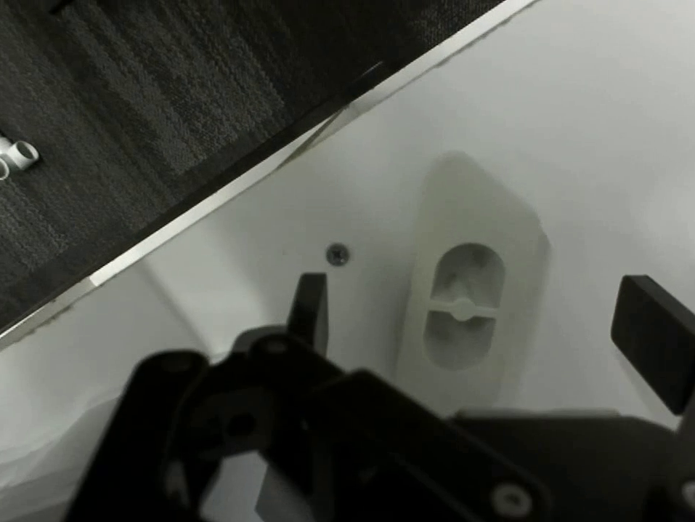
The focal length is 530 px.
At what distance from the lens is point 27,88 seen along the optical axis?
0.970 meters

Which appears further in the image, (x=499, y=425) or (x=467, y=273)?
(x=467, y=273)

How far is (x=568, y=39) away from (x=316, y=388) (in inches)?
4.83

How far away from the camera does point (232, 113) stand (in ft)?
3.125

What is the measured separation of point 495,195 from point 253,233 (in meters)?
0.078

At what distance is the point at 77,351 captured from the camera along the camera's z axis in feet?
0.641

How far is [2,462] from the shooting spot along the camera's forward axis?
0.696 ft

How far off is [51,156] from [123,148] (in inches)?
5.39

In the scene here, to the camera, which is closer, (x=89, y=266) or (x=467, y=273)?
(x=467, y=273)

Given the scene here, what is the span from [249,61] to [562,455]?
3.071 feet

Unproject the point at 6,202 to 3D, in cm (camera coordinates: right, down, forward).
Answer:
(-64.1, -11.0, 104.8)

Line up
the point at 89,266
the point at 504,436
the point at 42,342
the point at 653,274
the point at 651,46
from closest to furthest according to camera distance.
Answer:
the point at 504,436
the point at 651,46
the point at 653,274
the point at 42,342
the point at 89,266

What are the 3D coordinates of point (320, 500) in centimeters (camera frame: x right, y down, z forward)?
(-0.5, 4.5, 10.0)

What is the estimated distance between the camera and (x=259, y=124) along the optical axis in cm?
95.5

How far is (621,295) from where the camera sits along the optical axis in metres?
0.154

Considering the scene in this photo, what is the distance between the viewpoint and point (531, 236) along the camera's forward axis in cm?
15.8

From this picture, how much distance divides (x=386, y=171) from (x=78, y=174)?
0.999m

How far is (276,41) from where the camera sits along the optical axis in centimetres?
90.5

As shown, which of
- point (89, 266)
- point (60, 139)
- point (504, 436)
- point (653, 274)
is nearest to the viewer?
point (504, 436)

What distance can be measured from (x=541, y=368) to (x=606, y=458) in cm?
10.6

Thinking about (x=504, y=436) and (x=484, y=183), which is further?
(x=484, y=183)

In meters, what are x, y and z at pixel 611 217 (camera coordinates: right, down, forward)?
(0.084, -0.014, 0.166)

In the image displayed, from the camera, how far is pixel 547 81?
0.153 meters
